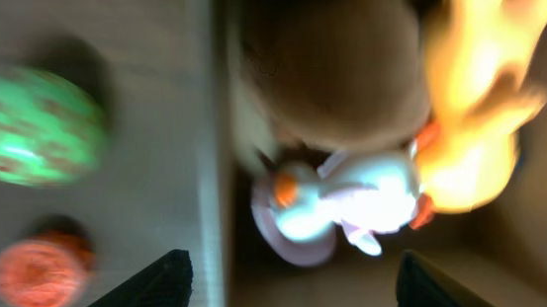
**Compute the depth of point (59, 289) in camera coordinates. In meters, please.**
0.219 m

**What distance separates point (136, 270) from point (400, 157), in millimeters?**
206 mm

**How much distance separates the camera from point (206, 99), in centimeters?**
22.3 cm

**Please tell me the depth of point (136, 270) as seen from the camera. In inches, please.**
9.6 in

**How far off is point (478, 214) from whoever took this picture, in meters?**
0.229 m

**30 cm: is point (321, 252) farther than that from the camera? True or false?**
false

